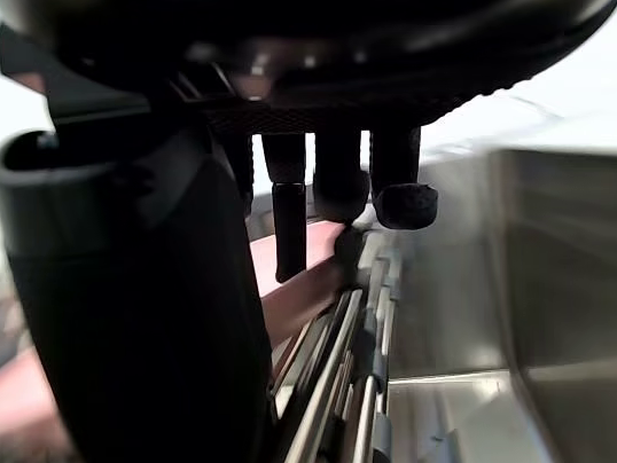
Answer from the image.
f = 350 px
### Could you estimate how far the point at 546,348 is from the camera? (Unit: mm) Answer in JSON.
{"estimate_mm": 262}

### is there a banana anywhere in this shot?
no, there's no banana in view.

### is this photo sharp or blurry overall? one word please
blurry

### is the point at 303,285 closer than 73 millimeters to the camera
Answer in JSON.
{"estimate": false}

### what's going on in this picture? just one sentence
it's a close-up past dark gripper parts, with shiny metal rods below, something pink behind them and a grey metallic surface with raised sides on the right.

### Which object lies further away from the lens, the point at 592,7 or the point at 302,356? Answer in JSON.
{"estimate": "point at 302,356"}

